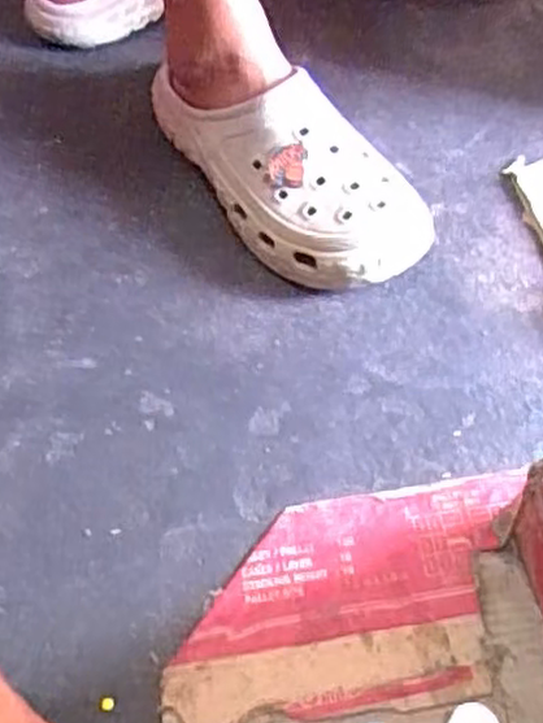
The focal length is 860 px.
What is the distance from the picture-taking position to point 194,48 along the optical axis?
2.021 ft

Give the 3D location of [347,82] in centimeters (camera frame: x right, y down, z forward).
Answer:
(6.8, -25.2, 76.0)

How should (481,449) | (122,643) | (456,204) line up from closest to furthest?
1. (122,643)
2. (481,449)
3. (456,204)

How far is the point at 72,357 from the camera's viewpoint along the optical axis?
0.60 metres

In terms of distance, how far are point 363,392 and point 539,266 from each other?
0.17 metres

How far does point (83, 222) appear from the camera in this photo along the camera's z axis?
0.68 m

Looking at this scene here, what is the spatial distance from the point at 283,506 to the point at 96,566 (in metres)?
0.12

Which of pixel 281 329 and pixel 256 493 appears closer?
pixel 256 493

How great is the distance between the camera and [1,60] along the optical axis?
0.80m

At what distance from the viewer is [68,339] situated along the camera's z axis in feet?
2.01

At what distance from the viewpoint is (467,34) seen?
77.5 centimetres

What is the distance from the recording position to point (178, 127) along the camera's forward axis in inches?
27.21

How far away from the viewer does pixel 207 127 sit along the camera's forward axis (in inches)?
25.80

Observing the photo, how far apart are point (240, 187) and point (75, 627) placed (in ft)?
1.05

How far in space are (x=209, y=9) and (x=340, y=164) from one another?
140 millimetres

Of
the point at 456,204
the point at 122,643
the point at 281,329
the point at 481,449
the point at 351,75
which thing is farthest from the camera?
the point at 351,75

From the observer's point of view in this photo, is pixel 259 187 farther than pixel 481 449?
Yes

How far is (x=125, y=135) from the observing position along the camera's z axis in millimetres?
723

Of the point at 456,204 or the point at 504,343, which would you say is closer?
the point at 504,343

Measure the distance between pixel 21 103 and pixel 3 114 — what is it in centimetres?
2.1

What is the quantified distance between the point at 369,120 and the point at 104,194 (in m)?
0.24

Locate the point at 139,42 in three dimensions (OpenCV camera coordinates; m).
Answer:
(-0.120, -0.291, 0.770)

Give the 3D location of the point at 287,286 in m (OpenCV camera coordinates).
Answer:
(0.012, -0.056, 0.629)
